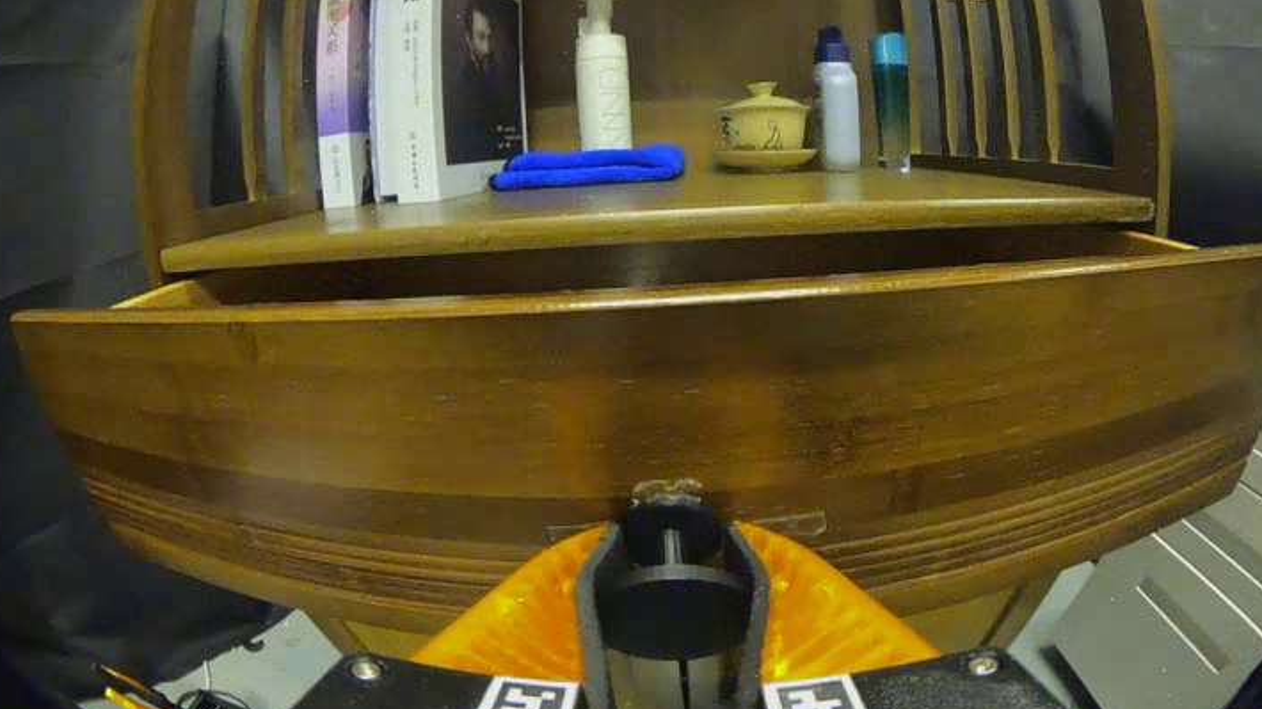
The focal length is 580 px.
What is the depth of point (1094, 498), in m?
0.16
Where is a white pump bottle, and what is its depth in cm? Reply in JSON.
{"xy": [603, 70], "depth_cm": 43.5}
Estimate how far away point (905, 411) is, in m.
0.14
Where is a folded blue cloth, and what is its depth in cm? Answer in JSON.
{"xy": [587, 166], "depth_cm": 41.9}
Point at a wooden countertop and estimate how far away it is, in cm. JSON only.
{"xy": [656, 212], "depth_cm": 23.2}
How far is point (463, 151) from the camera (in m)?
0.39
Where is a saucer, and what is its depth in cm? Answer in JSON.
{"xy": [766, 162], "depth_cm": 44.5}
